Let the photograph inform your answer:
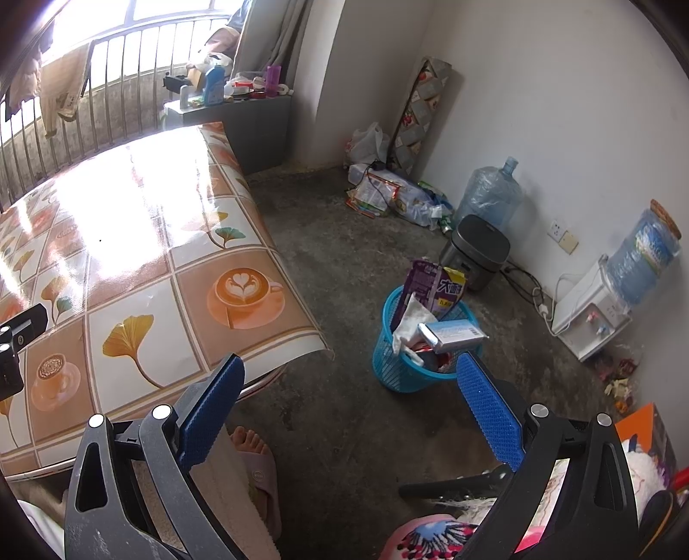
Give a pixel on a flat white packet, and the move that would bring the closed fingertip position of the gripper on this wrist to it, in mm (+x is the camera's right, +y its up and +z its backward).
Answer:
(452, 336), offset (202, -65, -386)

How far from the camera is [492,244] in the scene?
910 millimetres

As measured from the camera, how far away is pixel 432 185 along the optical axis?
146.5 cm

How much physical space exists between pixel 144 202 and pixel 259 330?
0.220m

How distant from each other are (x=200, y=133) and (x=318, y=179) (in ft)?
3.194

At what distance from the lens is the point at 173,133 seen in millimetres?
365

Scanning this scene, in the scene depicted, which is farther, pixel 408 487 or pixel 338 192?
pixel 338 192

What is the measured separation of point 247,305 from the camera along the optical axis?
18.4cm

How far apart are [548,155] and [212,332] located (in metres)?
1.414

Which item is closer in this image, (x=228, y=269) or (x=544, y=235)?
(x=228, y=269)

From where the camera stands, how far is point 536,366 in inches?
32.44

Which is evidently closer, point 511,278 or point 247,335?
point 247,335

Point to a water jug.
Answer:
(489, 196)

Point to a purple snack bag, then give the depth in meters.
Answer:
(433,287), 0.599 meters

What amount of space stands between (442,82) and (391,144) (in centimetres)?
50.0

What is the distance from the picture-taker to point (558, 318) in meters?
0.987

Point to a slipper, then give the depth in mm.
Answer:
[264,471], 436 mm

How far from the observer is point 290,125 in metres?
1.254

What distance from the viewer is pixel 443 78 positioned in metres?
0.993

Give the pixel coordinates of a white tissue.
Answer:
(407, 319)

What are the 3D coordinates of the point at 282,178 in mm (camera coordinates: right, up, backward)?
(-363, 554, -1240)

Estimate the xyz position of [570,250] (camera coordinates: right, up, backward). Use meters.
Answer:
(1.066, 0.181, -0.983)

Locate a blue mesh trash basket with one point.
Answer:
(398, 371)
